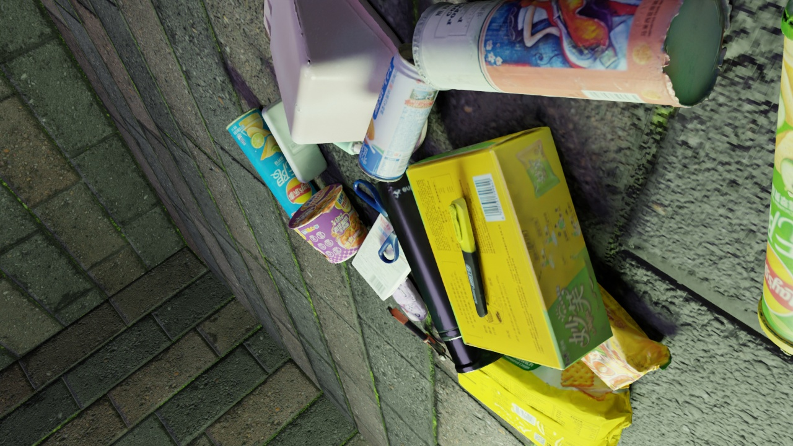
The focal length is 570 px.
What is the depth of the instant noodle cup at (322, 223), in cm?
93.9
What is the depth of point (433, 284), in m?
0.642
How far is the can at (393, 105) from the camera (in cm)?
57.1
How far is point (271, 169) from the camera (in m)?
0.981
